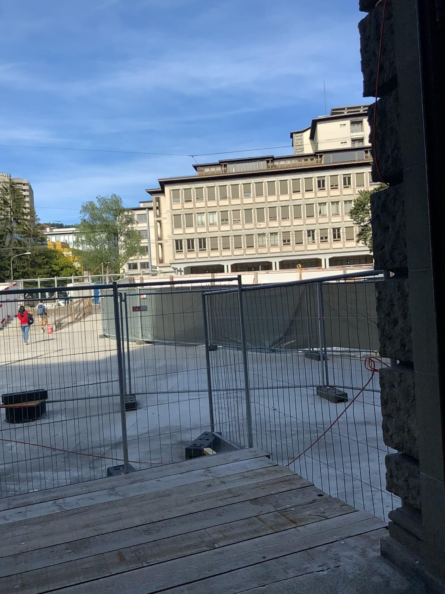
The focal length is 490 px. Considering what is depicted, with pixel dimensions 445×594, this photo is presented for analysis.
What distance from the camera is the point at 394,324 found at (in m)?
2.67

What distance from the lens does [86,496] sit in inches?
158

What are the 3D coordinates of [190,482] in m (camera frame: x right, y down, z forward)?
(-0.27, 1.62, 4.17)

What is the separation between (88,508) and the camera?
3.78 meters

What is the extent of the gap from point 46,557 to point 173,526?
2.71 feet

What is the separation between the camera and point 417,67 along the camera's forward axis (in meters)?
2.09

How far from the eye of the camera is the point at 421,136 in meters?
2.18

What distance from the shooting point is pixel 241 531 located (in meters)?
3.26

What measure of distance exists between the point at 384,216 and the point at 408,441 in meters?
1.21

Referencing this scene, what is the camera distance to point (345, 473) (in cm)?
479

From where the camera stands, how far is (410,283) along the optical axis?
2467 millimetres

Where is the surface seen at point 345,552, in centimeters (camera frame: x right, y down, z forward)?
(73, 155, 293)

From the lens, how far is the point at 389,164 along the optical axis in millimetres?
2607

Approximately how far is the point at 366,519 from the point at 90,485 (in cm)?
232

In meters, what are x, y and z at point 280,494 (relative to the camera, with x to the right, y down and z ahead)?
(0.46, 1.59, 3.86)
